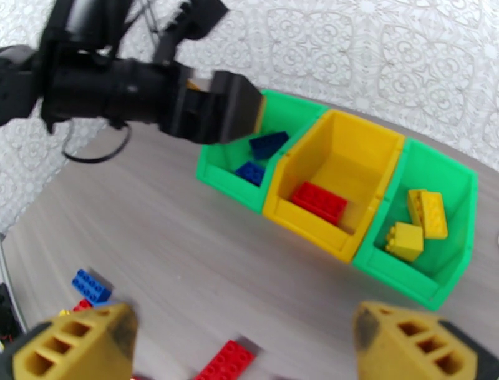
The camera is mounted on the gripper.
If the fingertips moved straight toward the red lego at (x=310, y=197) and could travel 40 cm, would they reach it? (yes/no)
yes
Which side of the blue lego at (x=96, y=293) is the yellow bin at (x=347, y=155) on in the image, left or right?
right
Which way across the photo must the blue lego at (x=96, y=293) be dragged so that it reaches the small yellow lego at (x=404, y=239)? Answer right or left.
right
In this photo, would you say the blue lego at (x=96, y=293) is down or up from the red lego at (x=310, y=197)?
down
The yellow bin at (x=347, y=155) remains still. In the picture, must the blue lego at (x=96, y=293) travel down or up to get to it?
up
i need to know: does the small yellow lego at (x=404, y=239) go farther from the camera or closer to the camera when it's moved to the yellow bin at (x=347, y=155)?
farther
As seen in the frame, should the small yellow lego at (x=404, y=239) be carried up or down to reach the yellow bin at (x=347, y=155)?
up
